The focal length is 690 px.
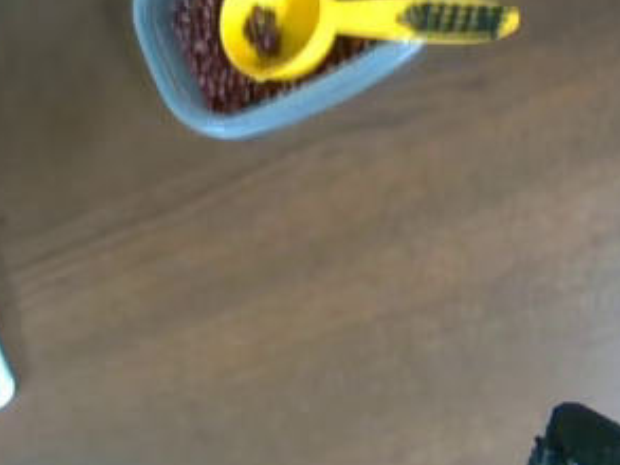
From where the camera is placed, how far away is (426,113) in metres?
0.407

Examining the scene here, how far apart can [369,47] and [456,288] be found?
143 mm

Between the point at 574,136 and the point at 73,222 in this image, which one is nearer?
the point at 574,136

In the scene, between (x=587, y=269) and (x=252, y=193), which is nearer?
(x=587, y=269)

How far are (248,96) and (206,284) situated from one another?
0.408 ft

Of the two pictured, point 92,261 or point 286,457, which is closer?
point 286,457

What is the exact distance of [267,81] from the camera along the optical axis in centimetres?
37.8

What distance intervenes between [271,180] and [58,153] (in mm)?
155

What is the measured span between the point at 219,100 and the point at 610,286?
0.232 meters

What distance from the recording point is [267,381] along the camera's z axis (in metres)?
0.423

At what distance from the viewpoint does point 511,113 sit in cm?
39.7

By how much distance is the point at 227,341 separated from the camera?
42.9 centimetres

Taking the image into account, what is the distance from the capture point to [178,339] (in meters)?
0.435

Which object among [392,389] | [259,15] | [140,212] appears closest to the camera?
[259,15]

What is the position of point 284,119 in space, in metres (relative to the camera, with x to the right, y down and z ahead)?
(-0.014, -0.059, 0.354)

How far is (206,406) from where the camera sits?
0.431 metres

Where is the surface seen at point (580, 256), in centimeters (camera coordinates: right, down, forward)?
(14.3, 1.2, 39.0)

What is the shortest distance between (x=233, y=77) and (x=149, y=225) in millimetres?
119

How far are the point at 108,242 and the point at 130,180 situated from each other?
43 mm

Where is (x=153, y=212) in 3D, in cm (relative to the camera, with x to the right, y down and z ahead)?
(-10.3, -1.3, 44.0)

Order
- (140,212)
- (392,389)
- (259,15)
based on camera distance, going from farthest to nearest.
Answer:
(140,212) > (392,389) > (259,15)

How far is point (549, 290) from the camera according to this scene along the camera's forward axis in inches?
15.46

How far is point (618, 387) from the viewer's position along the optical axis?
1.266 feet
